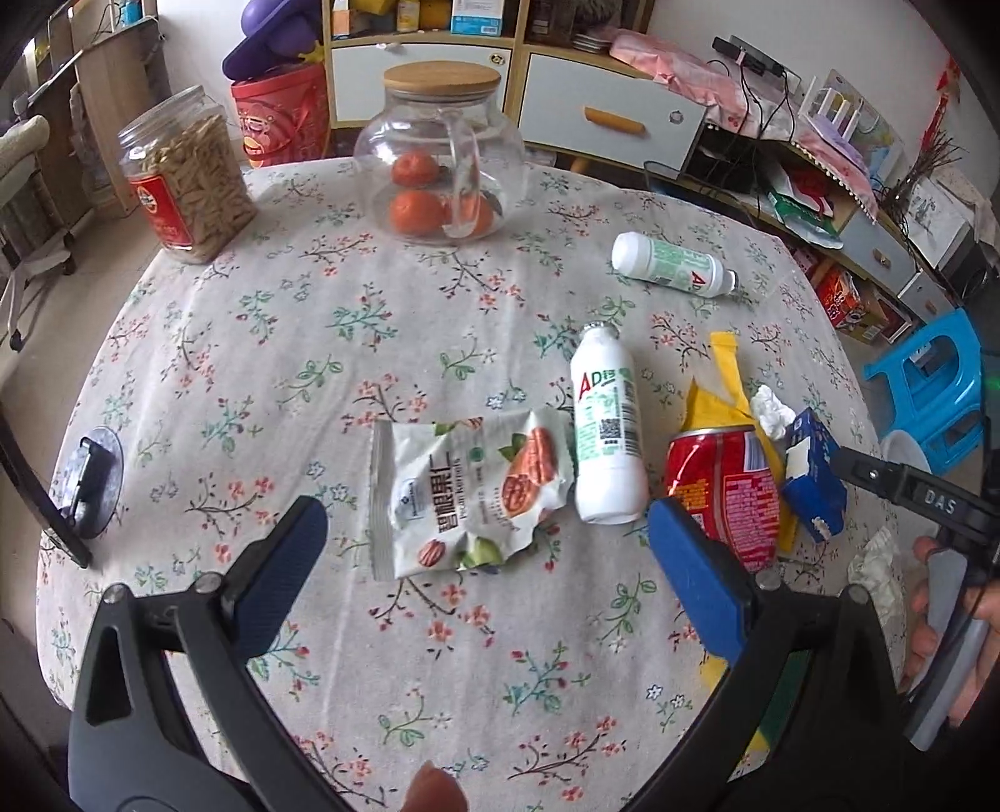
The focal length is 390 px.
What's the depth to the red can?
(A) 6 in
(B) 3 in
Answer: (A)
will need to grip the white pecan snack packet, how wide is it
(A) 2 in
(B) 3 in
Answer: (B)
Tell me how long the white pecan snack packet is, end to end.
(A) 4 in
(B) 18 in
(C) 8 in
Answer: (A)
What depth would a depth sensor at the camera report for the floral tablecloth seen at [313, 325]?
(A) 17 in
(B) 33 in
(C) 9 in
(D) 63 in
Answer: (C)
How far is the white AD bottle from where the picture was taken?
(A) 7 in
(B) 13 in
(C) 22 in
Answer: (A)
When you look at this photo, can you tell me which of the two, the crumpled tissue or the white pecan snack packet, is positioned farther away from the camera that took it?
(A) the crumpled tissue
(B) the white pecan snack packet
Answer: (A)
